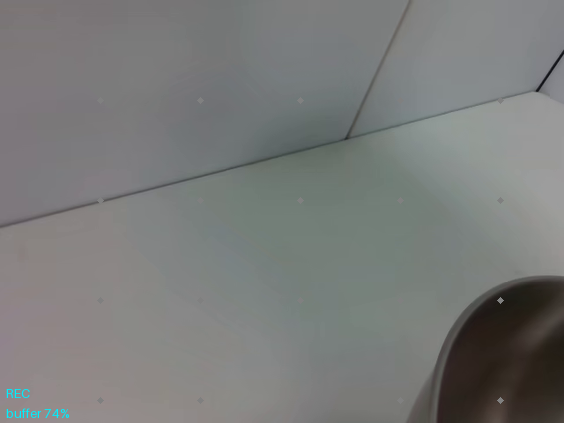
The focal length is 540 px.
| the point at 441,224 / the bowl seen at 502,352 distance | 17.5 cm |
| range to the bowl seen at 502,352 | 28.3 cm |
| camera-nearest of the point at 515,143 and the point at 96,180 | the point at 96,180 |
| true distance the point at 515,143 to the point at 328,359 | 40.3 cm |
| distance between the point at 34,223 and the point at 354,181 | 25.0 cm |
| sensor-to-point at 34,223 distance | 32.5 cm |
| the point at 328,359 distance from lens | 31.3 cm |
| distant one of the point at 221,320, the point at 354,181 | the point at 354,181 |
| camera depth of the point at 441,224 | 44.5 cm |
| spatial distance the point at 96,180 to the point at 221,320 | 11.9 cm |
